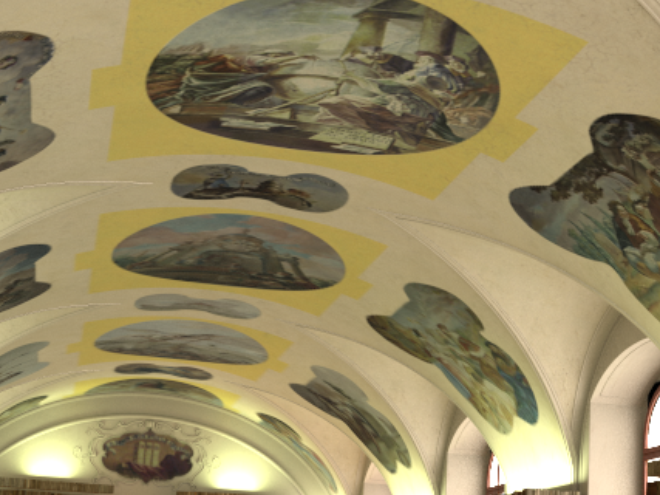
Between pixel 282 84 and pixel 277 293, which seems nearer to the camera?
pixel 282 84

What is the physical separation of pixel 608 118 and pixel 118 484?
1002 inches

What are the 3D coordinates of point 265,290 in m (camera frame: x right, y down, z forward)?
(-1.16, 0.77, 24.68)

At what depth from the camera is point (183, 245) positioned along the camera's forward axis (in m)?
22.1

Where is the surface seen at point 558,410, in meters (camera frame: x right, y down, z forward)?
(3.57, 2.54, 21.19)

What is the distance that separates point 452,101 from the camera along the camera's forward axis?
15125 millimetres

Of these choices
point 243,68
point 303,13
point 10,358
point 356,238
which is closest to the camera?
point 303,13

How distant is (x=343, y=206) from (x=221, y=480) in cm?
1967

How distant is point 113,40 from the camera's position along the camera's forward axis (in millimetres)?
13610

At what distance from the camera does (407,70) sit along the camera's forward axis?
14619 millimetres

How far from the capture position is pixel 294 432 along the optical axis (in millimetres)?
36311

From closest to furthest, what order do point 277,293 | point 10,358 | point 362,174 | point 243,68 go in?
1. point 243,68
2. point 362,174
3. point 277,293
4. point 10,358

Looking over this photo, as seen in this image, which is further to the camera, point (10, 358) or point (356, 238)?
point (10, 358)

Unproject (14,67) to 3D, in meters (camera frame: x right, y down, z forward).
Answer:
(-3.02, -1.71, 13.45)

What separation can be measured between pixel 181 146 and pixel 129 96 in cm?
205

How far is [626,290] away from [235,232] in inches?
264

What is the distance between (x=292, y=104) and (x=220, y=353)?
15.8 m

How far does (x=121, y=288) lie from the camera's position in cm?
2479

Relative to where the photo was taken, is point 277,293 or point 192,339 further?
point 192,339

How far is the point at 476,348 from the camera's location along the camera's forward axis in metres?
22.3

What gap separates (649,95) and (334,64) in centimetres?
334

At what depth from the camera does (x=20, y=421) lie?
36.8 m

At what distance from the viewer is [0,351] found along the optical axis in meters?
27.0
